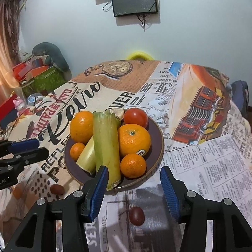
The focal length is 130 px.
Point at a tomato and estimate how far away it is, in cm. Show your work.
Pixel: (136, 118)
Opposite edges: (124, 114), (147, 119)
Size in pixels = √((147 - 124)² + (119 - 114)²) = 24 px
Real size ≈ 4.7 cm
Distance from the camera = focal length · real size / size in pixels = 130 · 4.7 / 24 = 25.5 cm
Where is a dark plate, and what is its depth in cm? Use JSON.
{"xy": [157, 133], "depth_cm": 24.4}
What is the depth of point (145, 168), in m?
0.180
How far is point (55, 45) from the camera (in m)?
1.025
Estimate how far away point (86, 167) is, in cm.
18.6
